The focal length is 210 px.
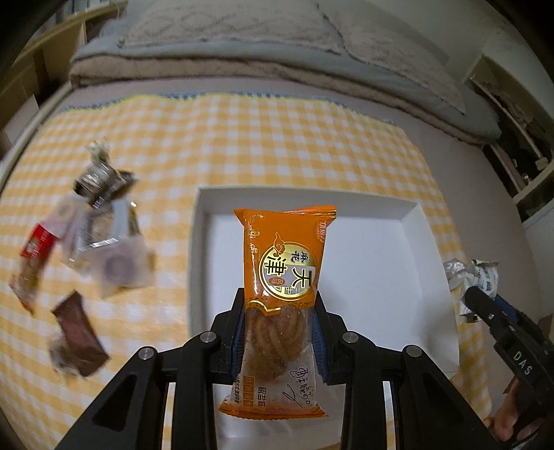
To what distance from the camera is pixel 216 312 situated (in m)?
0.20

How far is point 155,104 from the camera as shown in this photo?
0.31 metres

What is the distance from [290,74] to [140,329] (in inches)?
25.32

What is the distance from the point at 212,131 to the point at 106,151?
0.608 feet

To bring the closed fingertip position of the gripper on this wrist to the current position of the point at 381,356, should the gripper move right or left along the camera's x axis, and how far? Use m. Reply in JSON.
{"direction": "right", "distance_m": 0.041}

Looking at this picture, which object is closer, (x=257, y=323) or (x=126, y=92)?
(x=257, y=323)

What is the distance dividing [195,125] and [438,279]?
1.469 ft

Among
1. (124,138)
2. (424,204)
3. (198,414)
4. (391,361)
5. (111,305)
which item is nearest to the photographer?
(198,414)

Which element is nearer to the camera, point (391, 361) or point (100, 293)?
point (391, 361)

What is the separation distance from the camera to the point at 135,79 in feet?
1.27

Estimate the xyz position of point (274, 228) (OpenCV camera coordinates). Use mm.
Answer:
(0, -6, 108)

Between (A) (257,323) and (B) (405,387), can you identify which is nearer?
(B) (405,387)

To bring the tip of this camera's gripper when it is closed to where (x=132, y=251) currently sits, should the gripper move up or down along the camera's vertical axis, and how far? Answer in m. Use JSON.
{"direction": "up", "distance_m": 0.025}

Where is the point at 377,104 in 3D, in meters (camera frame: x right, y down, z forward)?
(0.319, -0.421, 0.526)

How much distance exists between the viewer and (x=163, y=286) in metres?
0.21

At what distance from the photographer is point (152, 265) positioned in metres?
0.21

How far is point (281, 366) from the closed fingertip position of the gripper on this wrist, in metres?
0.05

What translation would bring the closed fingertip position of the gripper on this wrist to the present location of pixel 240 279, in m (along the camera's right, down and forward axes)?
(-0.034, 0.004, 0.090)

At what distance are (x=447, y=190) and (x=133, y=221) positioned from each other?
0.61 meters

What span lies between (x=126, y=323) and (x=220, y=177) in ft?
0.69

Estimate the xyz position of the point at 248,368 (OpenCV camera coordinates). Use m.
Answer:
(-0.012, 0.058, 0.088)

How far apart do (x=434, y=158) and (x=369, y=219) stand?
0.39 meters

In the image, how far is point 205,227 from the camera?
9.22 inches

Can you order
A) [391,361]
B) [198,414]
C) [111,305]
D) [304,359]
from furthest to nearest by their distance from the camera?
[111,305] > [304,359] > [391,361] > [198,414]

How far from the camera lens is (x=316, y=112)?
1.236 ft

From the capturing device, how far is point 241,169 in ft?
0.94

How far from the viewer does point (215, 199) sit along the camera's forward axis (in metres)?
0.23
